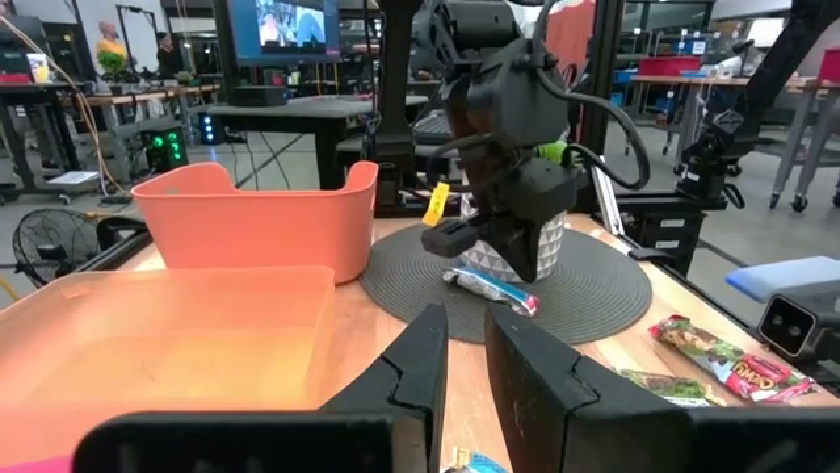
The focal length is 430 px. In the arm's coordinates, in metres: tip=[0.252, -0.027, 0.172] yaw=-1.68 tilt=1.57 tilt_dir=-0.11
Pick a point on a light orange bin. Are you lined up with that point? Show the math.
Light orange bin: at (219, 225)
Going straight down, the gripper lands: below the image
Offset right in the image ≈ -0.234 m
Offset up in the image ≈ 0.349 m
Image right, in the arm's axes = (cos(yaw), sin(yaw)) = (cos(-1.68), sin(-1.68)) = (-0.109, -0.994)
Image up, in the arm's axes = (-sin(yaw), cos(yaw)) = (0.994, -0.109)
Move = offset right × image right + offset up × image up = -0.234 × (-0.109, -0.994) + 0.349 × (0.994, -0.109) = (0.372, 0.195) m
New position = tip + move = (0.252, -0.027) + (0.372, 0.195) = (0.624, 0.168) m
Distance to move = √(0.372² + 0.195²) = 0.420 m
Lined up (within 0.02 m)? 0.420 ≥ 0.02, so no
